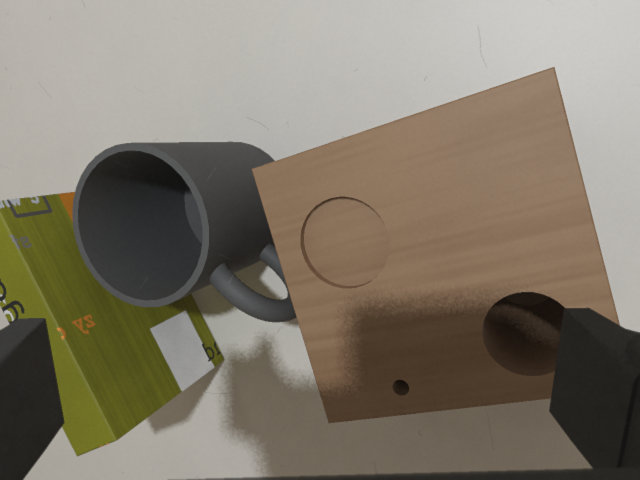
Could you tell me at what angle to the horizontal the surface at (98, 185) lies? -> about 90 degrees
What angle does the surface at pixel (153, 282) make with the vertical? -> about 0 degrees
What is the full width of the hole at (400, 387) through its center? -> about 0.6 cm
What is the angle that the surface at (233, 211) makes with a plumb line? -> about 0 degrees
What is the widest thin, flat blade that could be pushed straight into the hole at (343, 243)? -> about 3.3 cm
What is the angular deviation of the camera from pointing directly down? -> about 23 degrees
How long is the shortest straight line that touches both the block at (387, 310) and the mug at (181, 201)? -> about 1.4 cm
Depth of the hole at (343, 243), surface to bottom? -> about 0.4 cm
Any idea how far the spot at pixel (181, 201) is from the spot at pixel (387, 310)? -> about 15.6 cm
